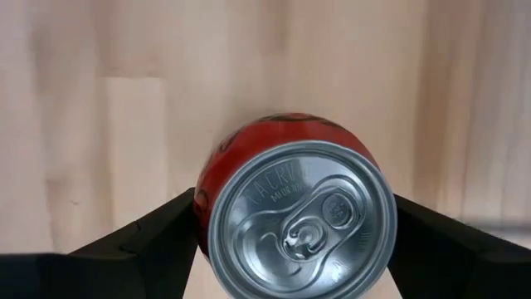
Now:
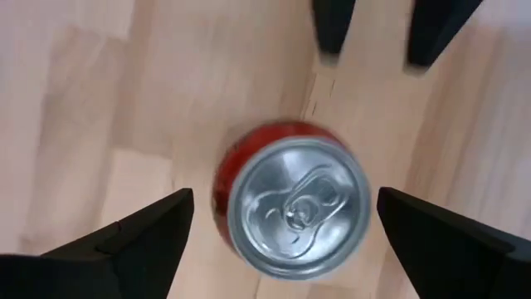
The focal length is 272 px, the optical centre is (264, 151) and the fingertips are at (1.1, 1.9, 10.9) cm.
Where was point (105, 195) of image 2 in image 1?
[110, 125]
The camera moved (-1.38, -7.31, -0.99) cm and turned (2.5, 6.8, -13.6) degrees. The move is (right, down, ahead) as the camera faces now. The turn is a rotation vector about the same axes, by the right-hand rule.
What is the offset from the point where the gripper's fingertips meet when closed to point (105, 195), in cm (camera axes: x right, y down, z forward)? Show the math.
In image 1: (110, 125)
Lens distortion: small
Without the rotation = (110, 125) rotated by (-2.5, -6.8, 13.6) degrees = (76, 93)
Disparity in y = 93 - 195 = -102 px
Pixels from centre = 93 - 151 = -58 px
Depth = (focal length * move down - pixels from centre * move ahead) / disparity = (272 * (-7.31) - (-58) * (-0.99)) / (-102) = (-1988.32 - 57.42) / (-102) = -2045.74 / (-102) = 20.1 cm
Right of the camera: about -11.9 cm
Down from the camera: about 3.3 cm
Offset = (right, down, depth) - fingertips = (-11.9, 3.3, 20.1) - (1.1, 1.9, 10.9) = (-13.0, 1.4, 9.2) cm
Would the fingertips close on that exact spot? no
